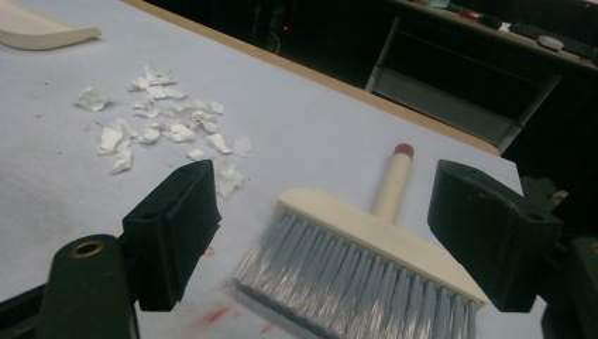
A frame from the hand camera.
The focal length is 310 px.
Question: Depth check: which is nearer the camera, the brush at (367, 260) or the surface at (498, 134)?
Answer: brush at (367, 260)

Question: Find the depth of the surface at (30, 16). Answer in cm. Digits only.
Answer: 41.9

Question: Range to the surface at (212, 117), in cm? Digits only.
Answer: 33.4

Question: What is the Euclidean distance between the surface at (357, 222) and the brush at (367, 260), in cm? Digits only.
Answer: 2.9

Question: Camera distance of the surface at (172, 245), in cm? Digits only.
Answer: 6.9

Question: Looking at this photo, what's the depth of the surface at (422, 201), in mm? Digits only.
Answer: 309

